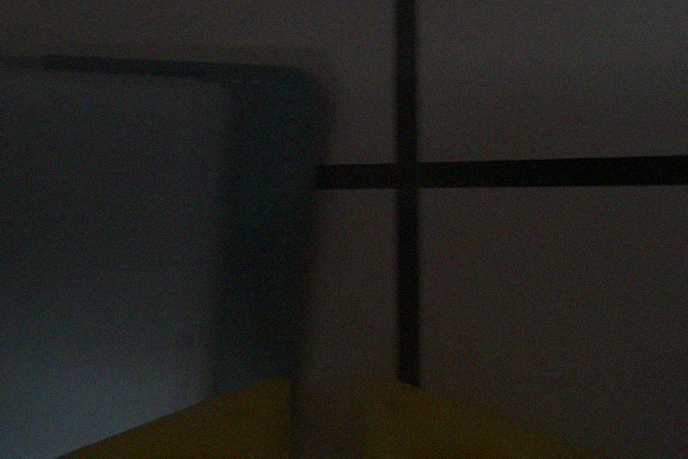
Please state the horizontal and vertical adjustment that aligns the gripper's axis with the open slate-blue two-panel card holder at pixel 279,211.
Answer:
left by 0.7 cm; up by 2.6 cm
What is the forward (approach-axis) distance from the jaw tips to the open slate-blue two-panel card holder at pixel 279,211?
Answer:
1.6 cm
